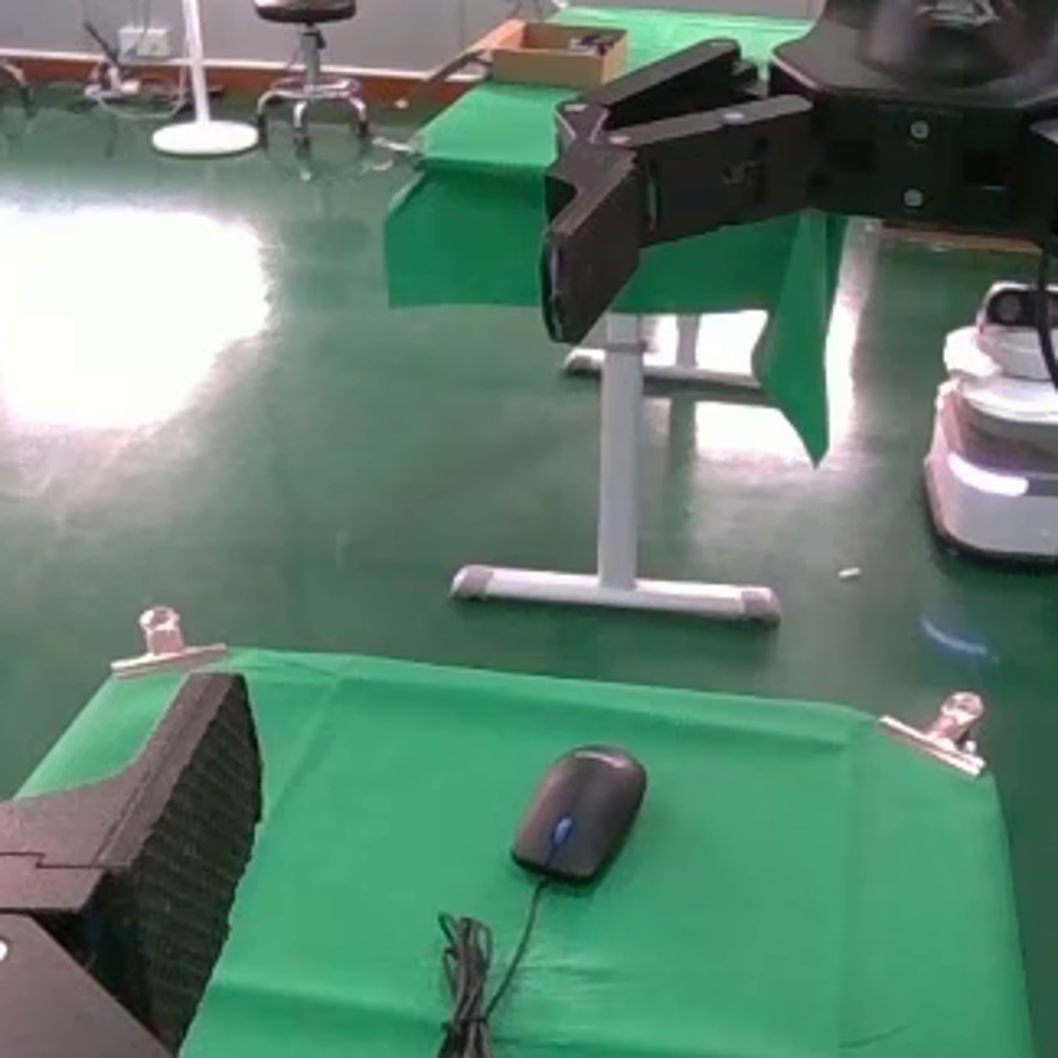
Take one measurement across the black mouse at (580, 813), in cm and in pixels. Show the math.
Physical size ≈ 6.0 cm
Opposite edges: (534, 791), (627, 837)
Apparent size = √((627 − 534)² + (837 − 791)²) = 104 px
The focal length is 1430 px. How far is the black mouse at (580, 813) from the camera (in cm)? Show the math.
Distance = focal length × physical size ÷ apparent size = 1430 × 6.0 ÷ 104 = 82.5 cm
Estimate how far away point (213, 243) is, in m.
3.678
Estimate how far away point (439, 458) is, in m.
2.700
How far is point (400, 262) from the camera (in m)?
1.909
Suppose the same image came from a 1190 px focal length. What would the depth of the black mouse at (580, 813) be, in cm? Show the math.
Distance = focal length × physical size ÷ apparent size = 1190 × 6.0 ÷ 104 = 68.7 cm
